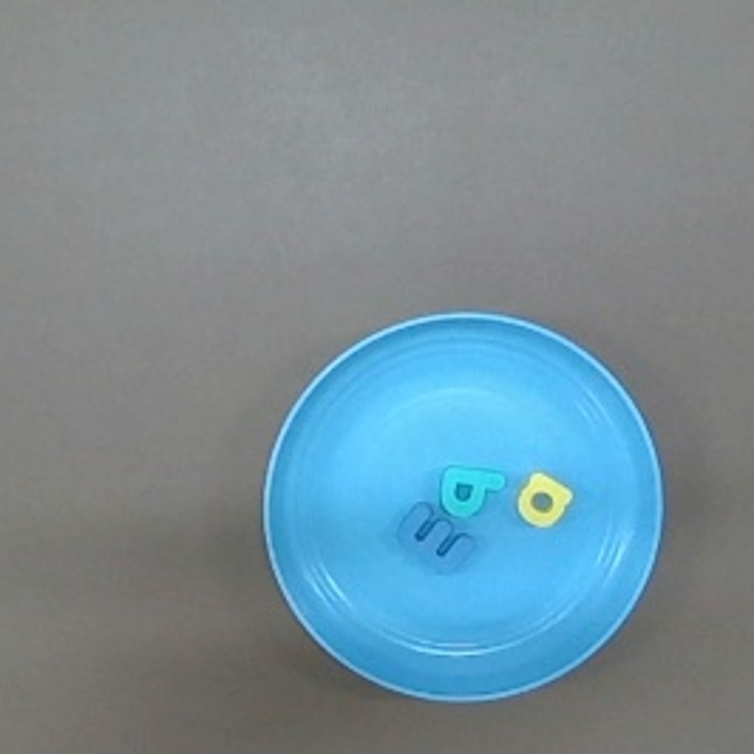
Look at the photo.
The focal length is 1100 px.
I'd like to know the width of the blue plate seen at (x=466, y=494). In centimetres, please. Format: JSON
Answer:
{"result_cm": 19.6}
